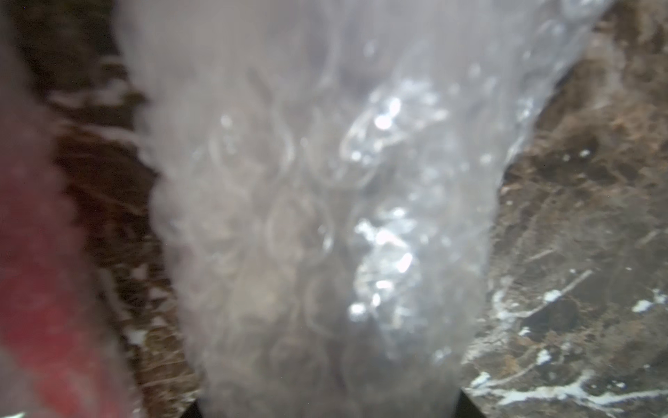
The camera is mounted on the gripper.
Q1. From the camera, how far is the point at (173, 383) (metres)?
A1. Around 0.112 m.

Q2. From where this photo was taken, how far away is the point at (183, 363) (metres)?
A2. The depth is 0.110 m.

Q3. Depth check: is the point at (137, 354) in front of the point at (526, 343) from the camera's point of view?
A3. Yes

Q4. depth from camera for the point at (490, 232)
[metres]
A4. It's 0.108 m away.

